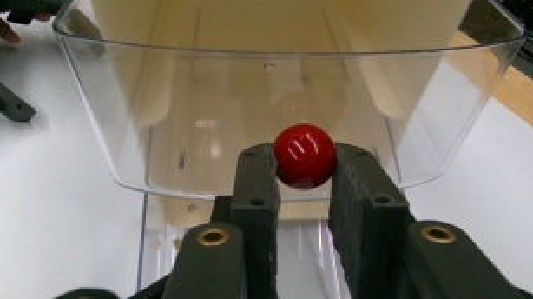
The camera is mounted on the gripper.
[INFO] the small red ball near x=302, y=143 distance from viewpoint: 97 mm
